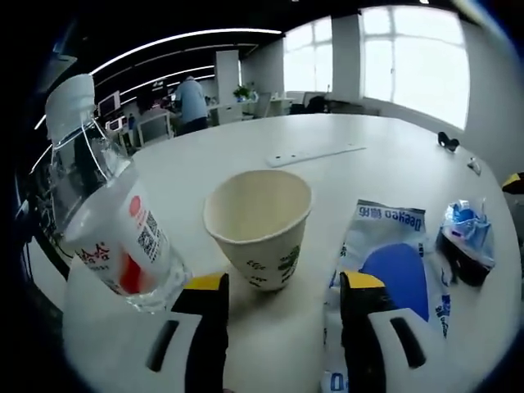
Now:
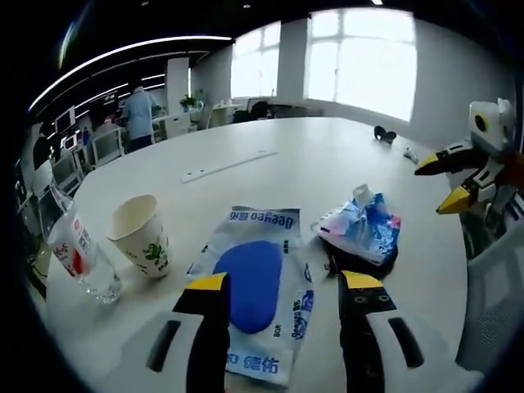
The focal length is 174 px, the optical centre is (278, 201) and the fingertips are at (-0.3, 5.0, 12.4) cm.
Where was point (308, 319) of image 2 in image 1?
[446, 324]
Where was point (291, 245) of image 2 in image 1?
[425, 248]
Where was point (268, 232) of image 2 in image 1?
[404, 233]
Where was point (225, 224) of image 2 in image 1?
[358, 221]
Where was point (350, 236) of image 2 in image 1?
[471, 241]
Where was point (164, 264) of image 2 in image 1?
[291, 273]
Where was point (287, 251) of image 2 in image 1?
[423, 255]
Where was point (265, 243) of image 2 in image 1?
[405, 246]
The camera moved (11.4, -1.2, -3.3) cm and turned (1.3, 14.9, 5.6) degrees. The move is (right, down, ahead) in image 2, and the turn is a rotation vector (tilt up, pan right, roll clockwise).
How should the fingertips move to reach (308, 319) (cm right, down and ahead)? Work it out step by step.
In image 1: (446, 324)
Lens distortion: too large to triangulate
Depth by eye ~ 13.7 cm
Right of the camera ~ 2.9 cm
Down from the camera ~ 11.3 cm
From the fingertips = (right, down, depth) - fingertips = (2.9, 11.3, 13.7) - (-0.3, 5.0, 12.4) = (3.2, 6.3, 1.3) cm
If I closed now, would that point be between the fingertips? no
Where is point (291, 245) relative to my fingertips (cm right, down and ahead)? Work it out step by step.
In image 1: (425, 248)
Lens distortion: too large to triangulate
Depth by eye ~ 21.0 cm
Right of the camera ~ 1.7 cm
Down from the camera ~ 5.4 cm
From the fingertips = (right, down, depth) - fingertips = (1.7, 5.4, 21.0) - (-0.3, 5.0, 12.4) = (2.0, 0.4, 8.6) cm
If I closed now, would that point be between the fingertips? no
